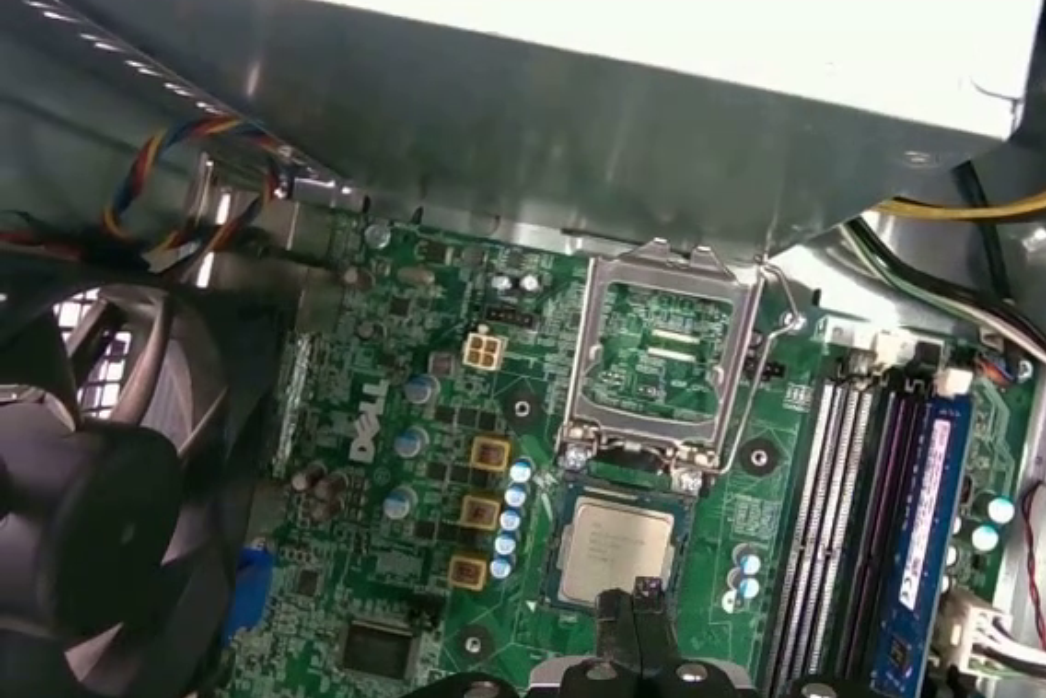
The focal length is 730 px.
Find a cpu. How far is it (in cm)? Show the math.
Pixel: (612, 549)
Edge pixels: (563, 542), (671, 563)
Apparent span = √((671 - 563)² + (563 - 542)²) = 110 px
Actual span ≈ 3.4 cm
Distance = focal length × actual span / apparent span = 730 × 3.4 / 110 = 22.6 cm
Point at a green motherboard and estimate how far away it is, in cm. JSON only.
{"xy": [407, 439], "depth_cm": 22.2}
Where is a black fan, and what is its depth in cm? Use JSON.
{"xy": [92, 494], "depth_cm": 12.2}
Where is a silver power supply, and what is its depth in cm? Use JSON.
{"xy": [555, 34], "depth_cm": 8.7}
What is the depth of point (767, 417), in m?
0.226
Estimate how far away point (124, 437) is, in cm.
13.0
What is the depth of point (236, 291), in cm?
19.7
